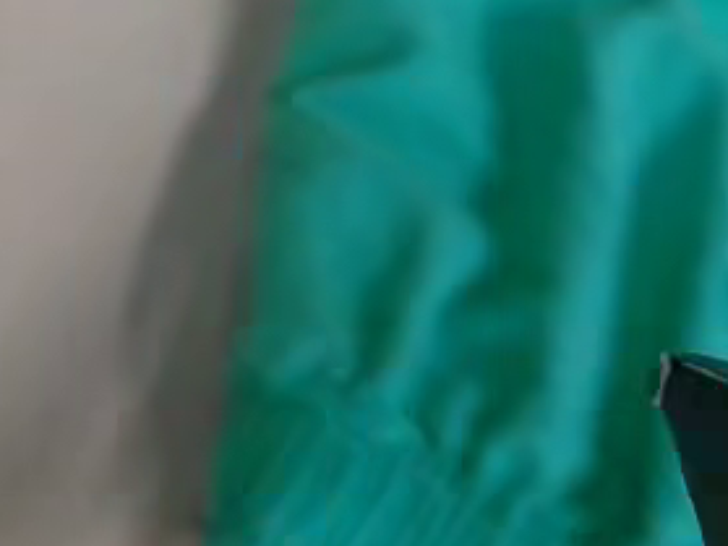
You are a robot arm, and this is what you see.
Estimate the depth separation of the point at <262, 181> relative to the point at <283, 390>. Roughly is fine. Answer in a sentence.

Taking the point at <283, 390> as the reference, the point at <262, 181> is farther away by 3cm.

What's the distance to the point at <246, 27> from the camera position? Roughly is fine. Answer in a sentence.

The point at <246, 27> lies at roughly 19cm from the camera.

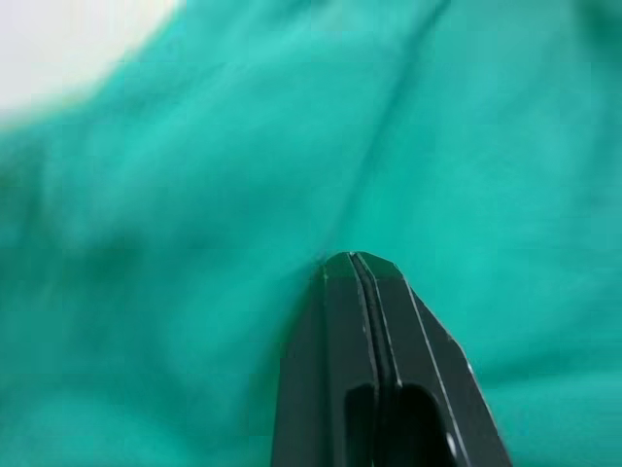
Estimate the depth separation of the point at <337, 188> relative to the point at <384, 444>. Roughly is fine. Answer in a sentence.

Taking the point at <384, 444> as the reference, the point at <337, 188> is farther away by 3cm.

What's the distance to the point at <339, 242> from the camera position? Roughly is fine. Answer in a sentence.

The point at <339, 242> lies at roughly 9cm from the camera.

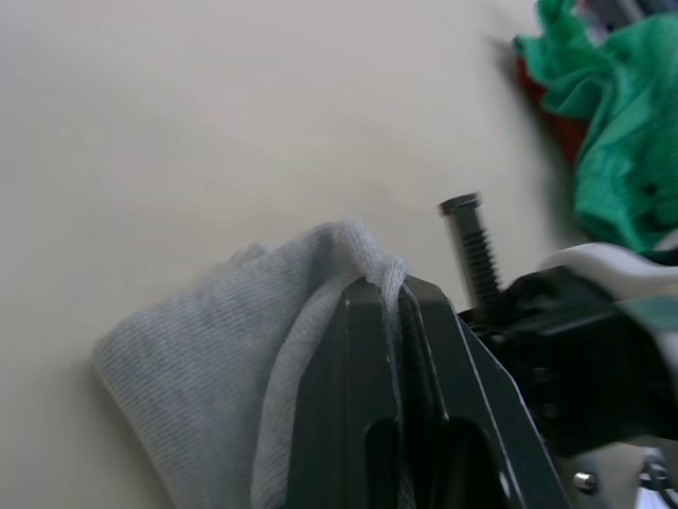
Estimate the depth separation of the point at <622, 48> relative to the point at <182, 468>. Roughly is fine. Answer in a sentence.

Taking the point at <182, 468> as the reference, the point at <622, 48> is farther away by 23cm.

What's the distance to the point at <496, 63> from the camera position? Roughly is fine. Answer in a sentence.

The point at <496, 63> lies at roughly 32cm from the camera.

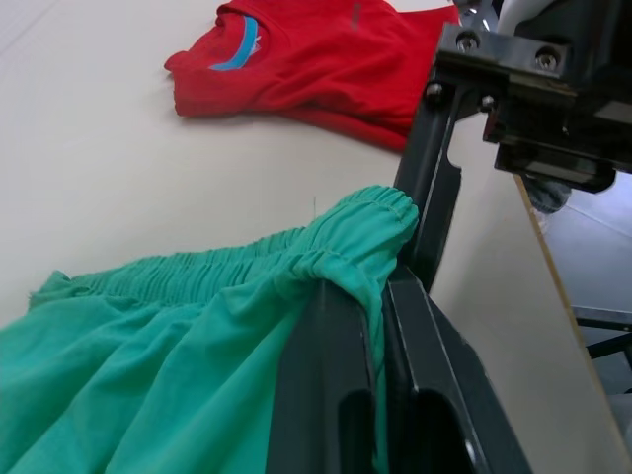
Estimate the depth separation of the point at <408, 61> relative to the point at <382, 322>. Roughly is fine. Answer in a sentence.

Taking the point at <382, 322> as the reference, the point at <408, 61> is farther away by 24cm.

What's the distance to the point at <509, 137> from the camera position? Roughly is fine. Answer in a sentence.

The point at <509, 137> lies at roughly 13cm from the camera.

